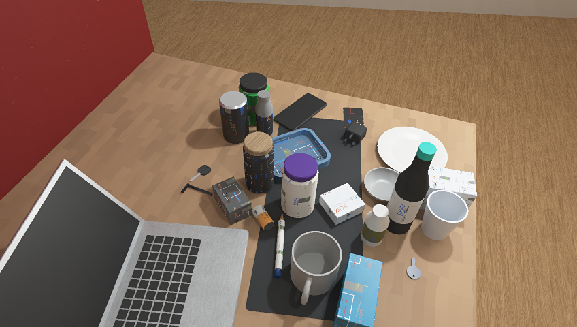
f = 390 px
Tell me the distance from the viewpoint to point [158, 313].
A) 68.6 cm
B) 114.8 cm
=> A)
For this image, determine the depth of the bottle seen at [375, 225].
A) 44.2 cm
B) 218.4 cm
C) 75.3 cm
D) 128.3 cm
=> C)
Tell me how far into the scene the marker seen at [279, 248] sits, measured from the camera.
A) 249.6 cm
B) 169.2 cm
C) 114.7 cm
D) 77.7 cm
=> D)
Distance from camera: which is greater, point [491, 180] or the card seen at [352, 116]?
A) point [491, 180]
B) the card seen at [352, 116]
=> A)
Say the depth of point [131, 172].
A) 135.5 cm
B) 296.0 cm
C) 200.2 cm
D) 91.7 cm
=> D)
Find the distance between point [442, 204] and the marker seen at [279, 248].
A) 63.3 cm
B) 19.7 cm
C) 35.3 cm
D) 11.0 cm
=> C)
